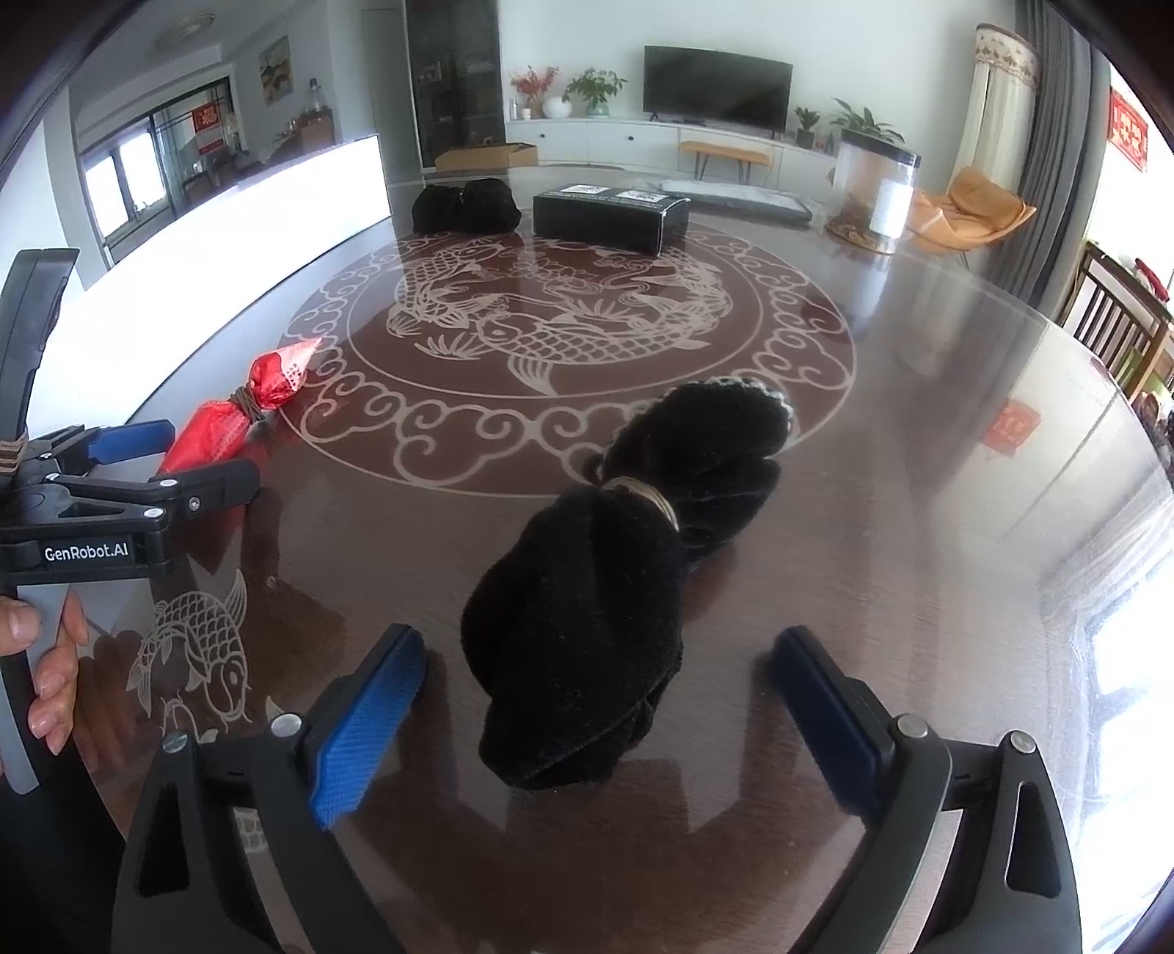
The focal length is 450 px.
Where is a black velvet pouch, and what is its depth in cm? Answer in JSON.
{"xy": [572, 624], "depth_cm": 6.8}
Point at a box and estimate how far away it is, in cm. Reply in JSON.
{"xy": [633, 220], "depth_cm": 25.6}
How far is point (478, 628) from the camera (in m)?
0.07
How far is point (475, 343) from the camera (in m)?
0.20
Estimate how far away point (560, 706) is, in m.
0.06
